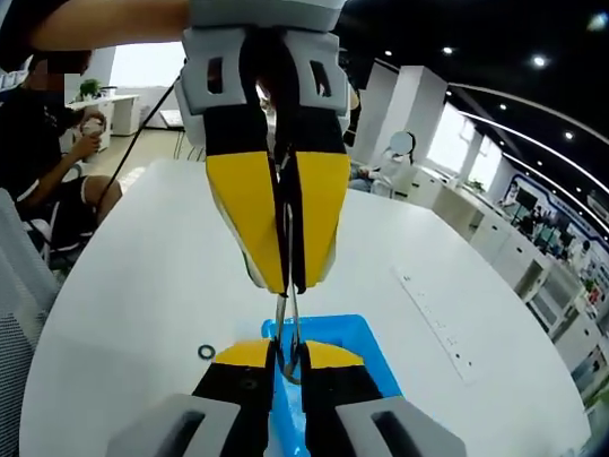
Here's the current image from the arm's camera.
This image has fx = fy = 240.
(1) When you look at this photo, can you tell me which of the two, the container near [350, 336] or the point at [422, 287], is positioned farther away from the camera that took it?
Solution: The point at [422, 287], I'd say.
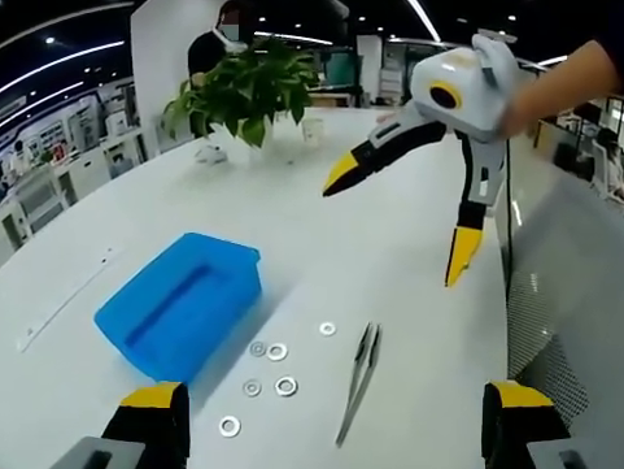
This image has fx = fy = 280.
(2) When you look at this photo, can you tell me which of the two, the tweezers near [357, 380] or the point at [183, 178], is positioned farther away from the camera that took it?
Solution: The point at [183, 178], I'd say.
